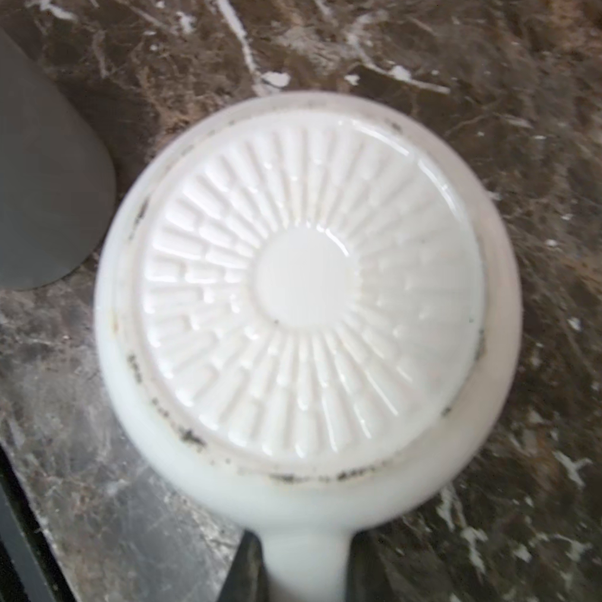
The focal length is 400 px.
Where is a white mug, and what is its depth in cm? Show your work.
Location: (306, 298)
Opposite edges: (197, 125), (419, 504)
Size in pixels = sqrt((419 - 197)^2 + (504 - 125)^2) = 439 px
Real size: about 8.5 cm
Depth = focal length * real size / size in pixels = 400 * 8.5 / 439 = 7.7 cm
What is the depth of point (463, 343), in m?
0.074
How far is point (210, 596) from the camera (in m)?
0.151
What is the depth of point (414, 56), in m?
0.189
